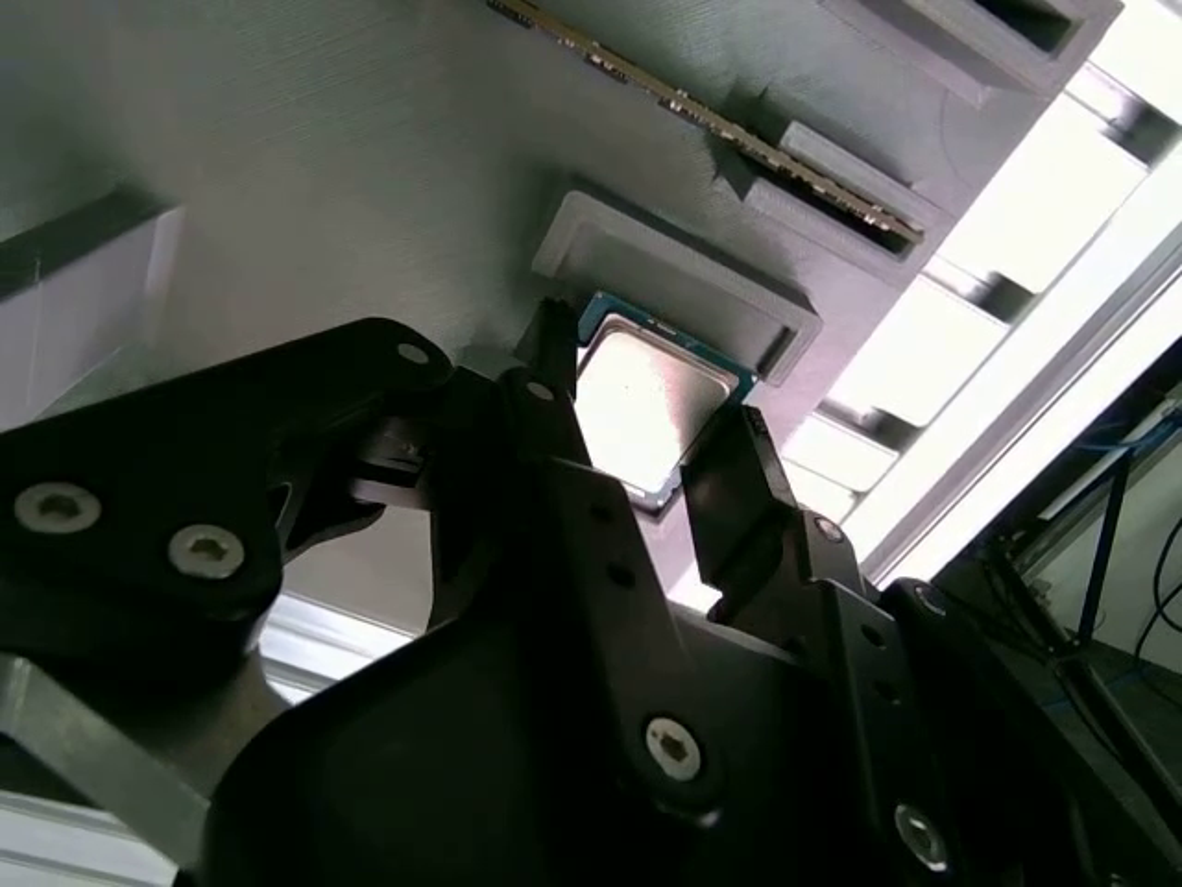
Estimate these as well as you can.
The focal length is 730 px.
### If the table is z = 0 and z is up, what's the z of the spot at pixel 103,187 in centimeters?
roughly 0.0 cm

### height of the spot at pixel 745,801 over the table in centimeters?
roughly 11.3 cm

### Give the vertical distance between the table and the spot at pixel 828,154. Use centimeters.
roughly 2.8 cm

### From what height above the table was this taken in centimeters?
roughly 15.1 cm

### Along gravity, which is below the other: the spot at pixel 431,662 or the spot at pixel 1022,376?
the spot at pixel 1022,376

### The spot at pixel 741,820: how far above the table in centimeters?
roughly 11.5 cm

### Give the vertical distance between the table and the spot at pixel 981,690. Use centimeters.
roughly 9.1 cm

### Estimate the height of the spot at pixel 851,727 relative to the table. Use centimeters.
roughly 10.5 cm

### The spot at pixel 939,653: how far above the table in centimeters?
roughly 8.4 cm

